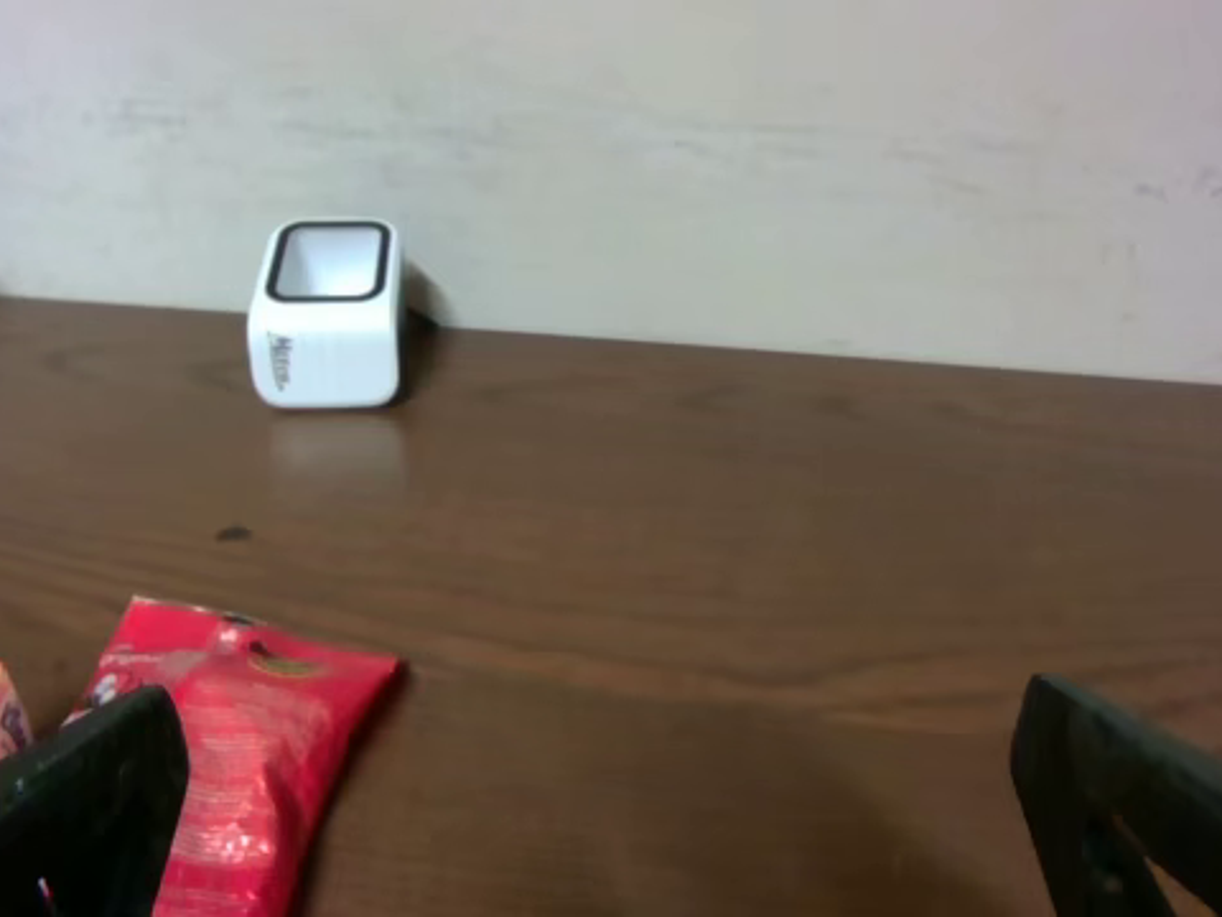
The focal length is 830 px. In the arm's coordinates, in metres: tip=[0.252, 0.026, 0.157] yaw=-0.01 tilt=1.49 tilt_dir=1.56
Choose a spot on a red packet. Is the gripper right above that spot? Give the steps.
Red packet: pixel (273, 691)
Going straight down, the gripper lands: below the picture
Offset right in the picture ≈ -0.103 m
Offset up in the picture ≈ 0.133 m
Picture right, in the arm's axes = (cos(yaw), sin(yaw)) = (cos(-0.01), sin(-0.01)) = (1.000, -0.010)
Picture up, in the arm's axes = (-sin(yaw), cos(yaw)) = (0.010, 1.000)
Move = offset right × picture right + offset up × picture up = -0.103 × (1.000, -0.010) + 0.133 × (0.010, 1.000) = (-0.102, 0.134) m
Target = tip + move = (0.252, 0.026) + (-0.102, 0.134) = (0.150, 0.160) m
Distance to move = √((-0.102)² + 0.134²) = 0.168 m
Lined up (within 0.02 m)? 0.168 ≥ 0.02, so no
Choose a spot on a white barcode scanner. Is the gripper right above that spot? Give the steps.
White barcode scanner: pixel (324, 314)
Going straight down, the gripper lands: below the picture
Offset right in the picture ≈ -0.153 m
Offset up in the picture ≈ 0.391 m
Picture right, in the arm's axes = (cos(yaw), sin(yaw)) = (cos(-0.01), sin(-0.01)) = (1.000, -0.010)
Picture up, in the arm's axes = (-sin(yaw), cos(yaw)) = (0.010, 1.000)
Move = offset right × picture right + offset up × picture up = -0.153 × (1.000, -0.010) + 0.391 × (0.010, 1.000) = (-0.149, 0.393) m
Target = tip + move = (0.252, 0.026) + (-0.149, 0.393) = (0.103, 0.419) m
Distance to move = √((-0.149)² + 0.393²) = 0.420 m
Lined up (within 0.02 m)? 0.420 ≥ 0.02, so no
